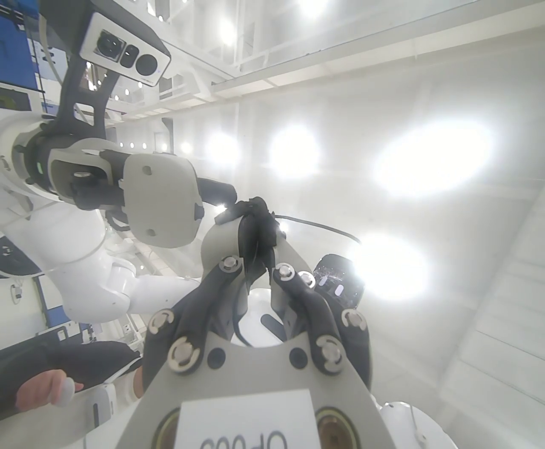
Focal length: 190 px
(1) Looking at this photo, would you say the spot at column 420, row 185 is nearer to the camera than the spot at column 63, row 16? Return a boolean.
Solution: False
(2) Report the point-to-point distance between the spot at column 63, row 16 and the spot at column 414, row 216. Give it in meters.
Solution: 4.3 meters
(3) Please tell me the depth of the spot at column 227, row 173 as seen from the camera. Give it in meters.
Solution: 5.5 meters
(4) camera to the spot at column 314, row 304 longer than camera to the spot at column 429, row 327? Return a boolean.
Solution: False
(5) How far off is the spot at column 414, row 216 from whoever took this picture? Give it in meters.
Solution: 3.4 meters
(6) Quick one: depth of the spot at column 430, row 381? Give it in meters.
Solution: 3.8 meters
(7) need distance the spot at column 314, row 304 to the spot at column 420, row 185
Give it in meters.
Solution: 4.2 meters
